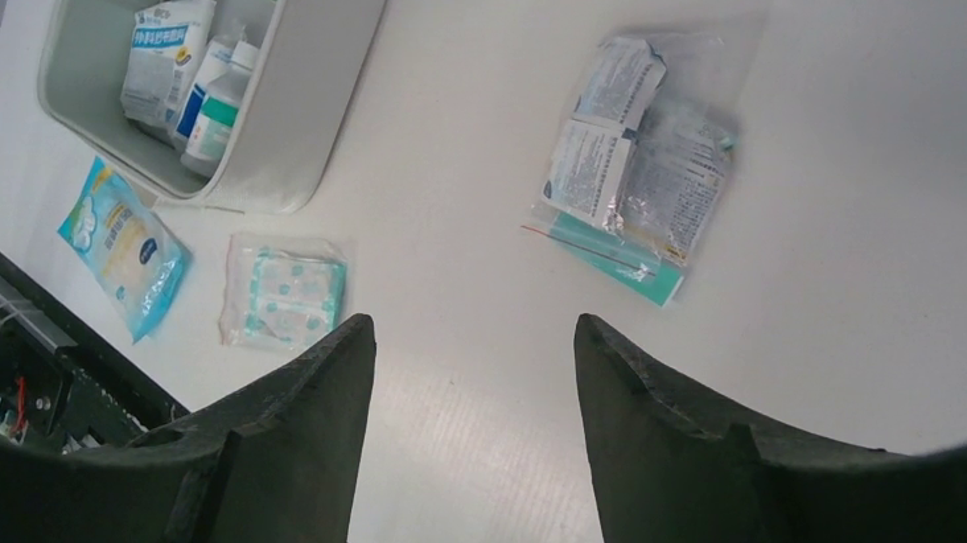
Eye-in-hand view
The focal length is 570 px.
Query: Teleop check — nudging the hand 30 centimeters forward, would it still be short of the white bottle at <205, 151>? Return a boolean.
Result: false
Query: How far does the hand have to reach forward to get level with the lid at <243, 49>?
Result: 29.3 centimeters
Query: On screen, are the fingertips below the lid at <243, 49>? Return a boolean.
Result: true
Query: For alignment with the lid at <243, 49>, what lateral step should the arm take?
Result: left by 16.7 centimeters
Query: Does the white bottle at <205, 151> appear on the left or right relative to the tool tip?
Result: left
